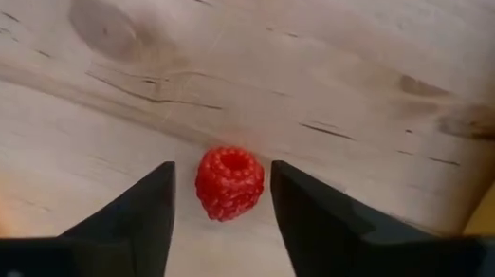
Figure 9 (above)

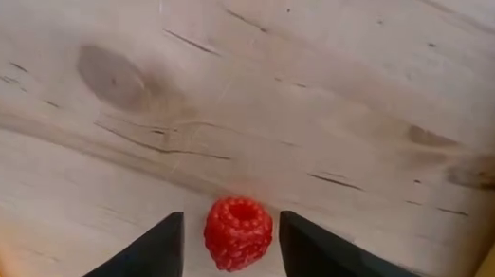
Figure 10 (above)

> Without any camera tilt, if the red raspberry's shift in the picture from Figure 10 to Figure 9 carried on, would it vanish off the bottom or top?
Top.
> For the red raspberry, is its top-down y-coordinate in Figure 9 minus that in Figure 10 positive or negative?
Negative.
